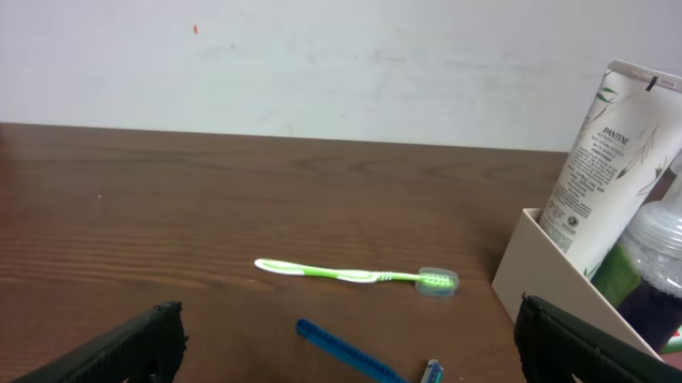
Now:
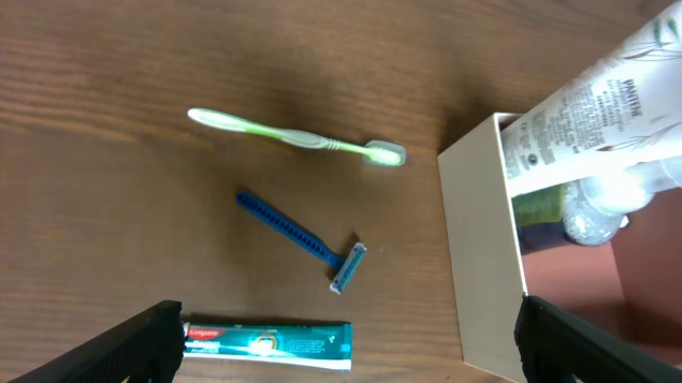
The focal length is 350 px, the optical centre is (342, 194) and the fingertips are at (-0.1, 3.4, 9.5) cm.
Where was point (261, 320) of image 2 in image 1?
out of view
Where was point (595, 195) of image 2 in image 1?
[665, 244]
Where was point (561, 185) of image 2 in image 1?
[618, 247]
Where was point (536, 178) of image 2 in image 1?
[588, 240]
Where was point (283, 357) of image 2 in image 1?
out of view
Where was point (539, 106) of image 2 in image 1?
[555, 186]
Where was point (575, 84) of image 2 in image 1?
[571, 153]
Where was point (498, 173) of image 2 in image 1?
[554, 251]
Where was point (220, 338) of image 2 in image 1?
out of view
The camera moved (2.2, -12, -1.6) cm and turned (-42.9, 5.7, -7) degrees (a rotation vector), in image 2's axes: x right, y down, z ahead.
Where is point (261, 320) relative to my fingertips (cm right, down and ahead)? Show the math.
Same point in image 1: out of view, so can't triangulate
Depth ≈ 27.1 cm
Right of the camera = (x − centre x) × depth ÷ focal length = (261 − 342) × 27.1 ÷ 350 = -6.3 cm
Down from the camera = (y − centre y) × depth ÷ focal length = (320 − 194) × 27.1 ÷ 350 = 9.8 cm
From the fingertips = (right, down, depth) − fingertips = (-6.3, 9.8, 27.1) − (-0.1, 3.4, 9.5) = (-6.2, 6.4, 17.6) cm
Would closing now pinch that exact spot? no
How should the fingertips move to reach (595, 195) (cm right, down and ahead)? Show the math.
Same point in image 1: (665, 244)
Lens distortion: small
Corrected for the turn = (665, 244) rotated by (42.9, -5.7, 7) degrees = (654, 5)
Disparity in y = 5 − 195 = -190 px
Pixels from centre = 5 − 194 = -189 px
Depth = (focal length × move down − pixels from centre × move ahead) ÷ disparity = (350 × (-12) − (-189) × (-1.6)) ÷ (-190) = (-4200 − 302.4) ÷ (-190) = -4502.4 ÷ (-190) = 23.7 cm
Right of the camera ≈ 17.3 cm
Down from the camera ≈ 0.1 cm
From the fingertips = (right, down, depth) − fingertips = (17.3, 0.1, 23.7) − (-0.1, 3.4, 9.5) = (17.4, -3.3, 14.2) cm
Would closing now pinch that exact spot? no
